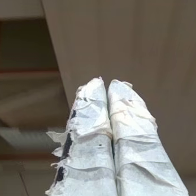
measured depth of the spot at pixel (17, 115): 95 centimetres
the spot at pixel (13, 60) camera distance: 82 centimetres
direct distance the spot at pixel (28, 186)–the spot at pixel (94, 56): 77 centimetres
depth at the spot at pixel (156, 41): 49 centimetres
the spot at pixel (28, 186) depth: 118 centimetres
the spot at pixel (130, 49) camera distance: 51 centimetres
the spot at pixel (53, 94) z-depth: 89 centimetres
